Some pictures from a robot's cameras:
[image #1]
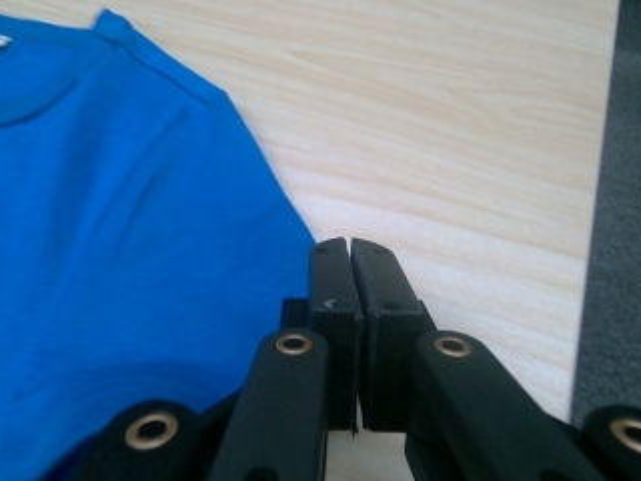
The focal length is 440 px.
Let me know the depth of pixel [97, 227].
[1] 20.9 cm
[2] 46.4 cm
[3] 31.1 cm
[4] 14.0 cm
4
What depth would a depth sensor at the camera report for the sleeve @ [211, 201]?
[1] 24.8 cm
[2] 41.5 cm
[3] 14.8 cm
3
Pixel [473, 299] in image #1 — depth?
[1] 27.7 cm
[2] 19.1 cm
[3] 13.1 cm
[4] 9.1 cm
3
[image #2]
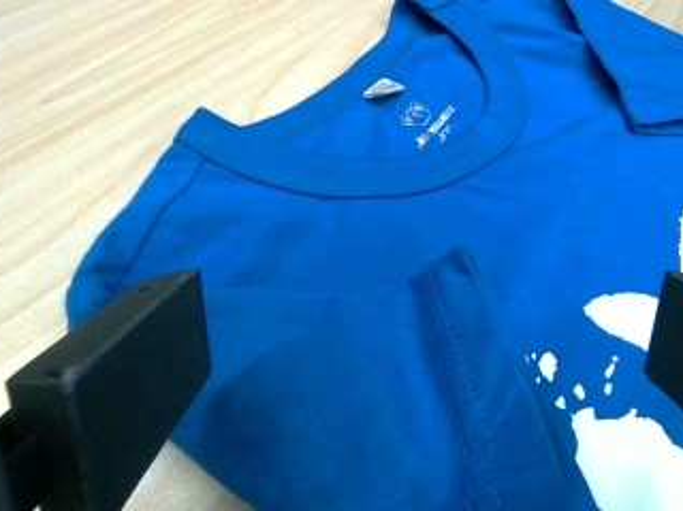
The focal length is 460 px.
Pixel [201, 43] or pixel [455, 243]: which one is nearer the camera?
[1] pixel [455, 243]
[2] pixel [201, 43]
1
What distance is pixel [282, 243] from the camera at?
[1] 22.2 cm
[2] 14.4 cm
2
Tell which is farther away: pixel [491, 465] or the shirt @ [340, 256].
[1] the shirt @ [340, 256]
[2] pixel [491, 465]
1
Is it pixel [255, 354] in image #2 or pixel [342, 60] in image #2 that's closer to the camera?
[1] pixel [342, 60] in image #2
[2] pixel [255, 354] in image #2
2
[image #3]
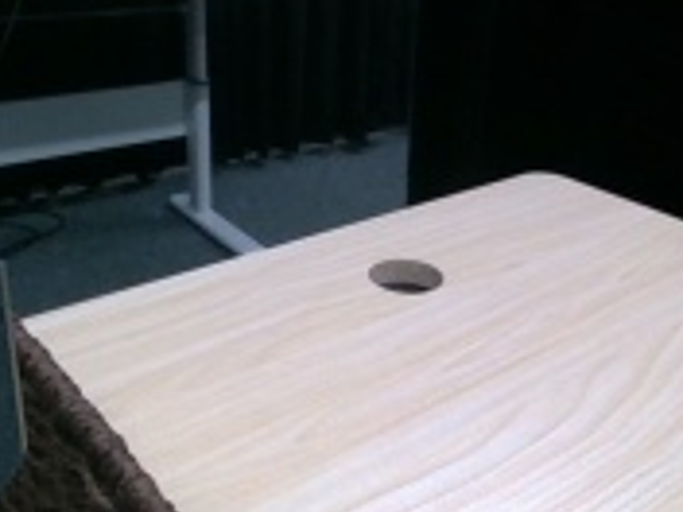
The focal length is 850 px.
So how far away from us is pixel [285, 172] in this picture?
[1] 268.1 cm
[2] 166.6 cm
1
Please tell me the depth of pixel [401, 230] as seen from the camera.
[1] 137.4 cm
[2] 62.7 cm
2
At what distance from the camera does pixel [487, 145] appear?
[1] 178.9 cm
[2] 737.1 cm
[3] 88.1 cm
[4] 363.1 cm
1
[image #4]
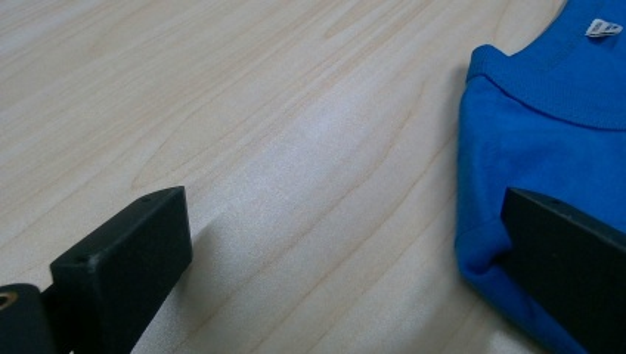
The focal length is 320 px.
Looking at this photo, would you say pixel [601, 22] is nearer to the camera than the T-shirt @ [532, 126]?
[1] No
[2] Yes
1
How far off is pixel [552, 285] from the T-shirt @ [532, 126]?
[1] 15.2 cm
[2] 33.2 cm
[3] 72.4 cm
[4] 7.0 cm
4
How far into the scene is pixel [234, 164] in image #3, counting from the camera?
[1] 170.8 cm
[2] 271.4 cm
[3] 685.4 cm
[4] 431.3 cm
2
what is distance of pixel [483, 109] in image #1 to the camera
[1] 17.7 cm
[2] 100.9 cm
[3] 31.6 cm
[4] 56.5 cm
1
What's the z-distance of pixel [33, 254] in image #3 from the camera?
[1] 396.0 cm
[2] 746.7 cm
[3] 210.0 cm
3
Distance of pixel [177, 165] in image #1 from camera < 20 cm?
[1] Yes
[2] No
1
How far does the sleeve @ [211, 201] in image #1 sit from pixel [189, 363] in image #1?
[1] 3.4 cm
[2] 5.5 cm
2
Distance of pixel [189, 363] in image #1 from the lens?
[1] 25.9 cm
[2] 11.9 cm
2
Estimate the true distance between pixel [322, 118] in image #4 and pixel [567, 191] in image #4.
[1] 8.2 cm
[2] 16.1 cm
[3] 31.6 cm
1
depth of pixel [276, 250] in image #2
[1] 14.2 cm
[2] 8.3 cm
1
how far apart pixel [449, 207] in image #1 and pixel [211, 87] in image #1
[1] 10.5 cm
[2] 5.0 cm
1
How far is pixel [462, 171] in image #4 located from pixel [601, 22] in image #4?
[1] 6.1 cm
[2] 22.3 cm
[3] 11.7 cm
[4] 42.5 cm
3
